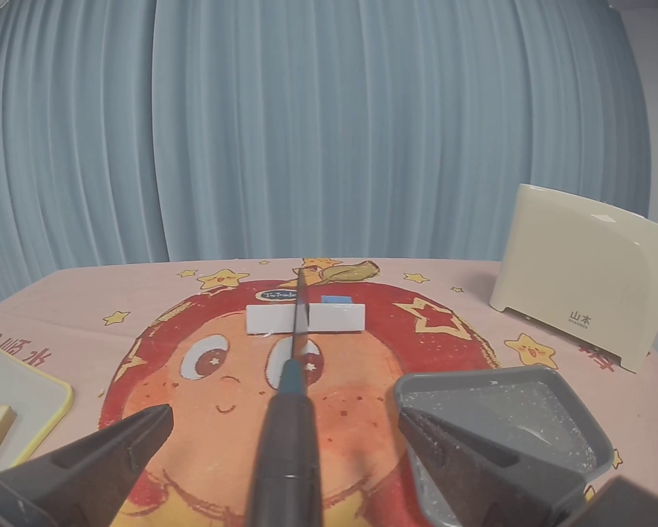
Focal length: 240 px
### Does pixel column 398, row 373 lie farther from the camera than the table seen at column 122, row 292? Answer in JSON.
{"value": false}

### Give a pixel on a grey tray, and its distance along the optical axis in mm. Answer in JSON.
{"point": [493, 378], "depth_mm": 161}

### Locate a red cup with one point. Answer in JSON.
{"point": null}

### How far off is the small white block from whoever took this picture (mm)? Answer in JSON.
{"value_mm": 221}

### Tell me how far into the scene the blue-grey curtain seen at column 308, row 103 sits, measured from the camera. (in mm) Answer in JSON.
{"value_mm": 795}

